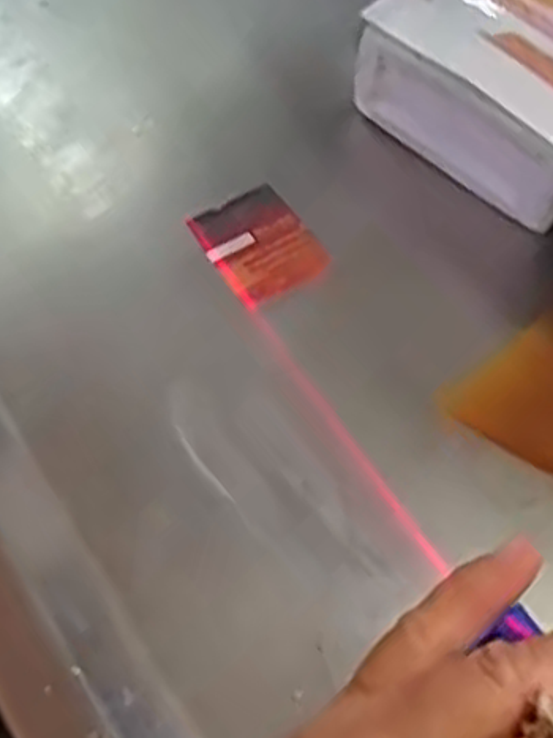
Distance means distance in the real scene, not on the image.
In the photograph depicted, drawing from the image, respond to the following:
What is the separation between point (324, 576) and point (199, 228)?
5.78 inches

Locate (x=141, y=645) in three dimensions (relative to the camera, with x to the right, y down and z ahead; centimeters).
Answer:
(-4.0, 8.1, 32.3)

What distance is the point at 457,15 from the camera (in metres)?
0.39

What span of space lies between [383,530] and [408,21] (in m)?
0.19

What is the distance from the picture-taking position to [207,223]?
1.353 feet

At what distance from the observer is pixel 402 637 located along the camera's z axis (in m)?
0.26

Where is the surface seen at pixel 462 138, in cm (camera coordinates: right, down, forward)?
(7.4, -9.1, 40.2)

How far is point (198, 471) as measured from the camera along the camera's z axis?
13.82 inches

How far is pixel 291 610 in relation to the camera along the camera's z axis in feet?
1.11

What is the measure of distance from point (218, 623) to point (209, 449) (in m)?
0.06

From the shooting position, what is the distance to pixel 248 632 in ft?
1.09

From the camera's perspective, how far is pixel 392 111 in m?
0.42

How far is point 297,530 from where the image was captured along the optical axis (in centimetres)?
35.1

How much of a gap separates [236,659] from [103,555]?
0.05 m

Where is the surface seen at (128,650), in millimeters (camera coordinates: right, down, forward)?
(-44, 82, 321)

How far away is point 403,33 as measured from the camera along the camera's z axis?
1.233ft
